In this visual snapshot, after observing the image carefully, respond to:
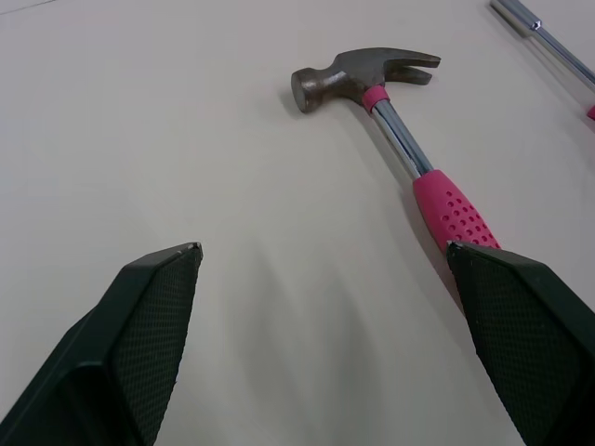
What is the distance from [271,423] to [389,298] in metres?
0.07

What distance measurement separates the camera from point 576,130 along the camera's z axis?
18.5 cm

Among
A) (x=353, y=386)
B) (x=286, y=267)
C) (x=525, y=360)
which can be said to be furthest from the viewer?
(x=286, y=267)

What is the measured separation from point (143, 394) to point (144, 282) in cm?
2.0

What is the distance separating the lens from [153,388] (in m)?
0.07

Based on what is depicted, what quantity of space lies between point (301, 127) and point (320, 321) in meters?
0.10

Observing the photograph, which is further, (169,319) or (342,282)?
(342,282)

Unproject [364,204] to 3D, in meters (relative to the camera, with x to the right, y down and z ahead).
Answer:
(0.033, -0.009, 0.172)

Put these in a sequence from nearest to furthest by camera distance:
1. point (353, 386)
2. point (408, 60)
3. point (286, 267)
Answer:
1. point (353, 386)
2. point (286, 267)
3. point (408, 60)

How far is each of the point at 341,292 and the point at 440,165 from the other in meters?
0.08

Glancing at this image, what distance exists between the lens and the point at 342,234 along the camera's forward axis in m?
0.17

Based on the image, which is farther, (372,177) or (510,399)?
(372,177)

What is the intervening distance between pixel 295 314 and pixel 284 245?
0.03 metres

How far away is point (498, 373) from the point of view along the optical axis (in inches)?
3.05

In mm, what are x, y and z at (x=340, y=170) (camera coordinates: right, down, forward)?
(22, -26, 181)

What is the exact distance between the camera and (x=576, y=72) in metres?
0.20

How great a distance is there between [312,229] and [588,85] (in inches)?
6.86

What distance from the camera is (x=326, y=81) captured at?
0.601 feet

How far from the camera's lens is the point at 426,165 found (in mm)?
167

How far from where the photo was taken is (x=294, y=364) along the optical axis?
14.3cm

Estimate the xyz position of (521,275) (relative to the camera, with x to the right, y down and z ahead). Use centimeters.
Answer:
(4.4, 1.0, 7.0)

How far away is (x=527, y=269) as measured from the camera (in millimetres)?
71

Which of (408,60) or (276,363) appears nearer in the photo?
(276,363)
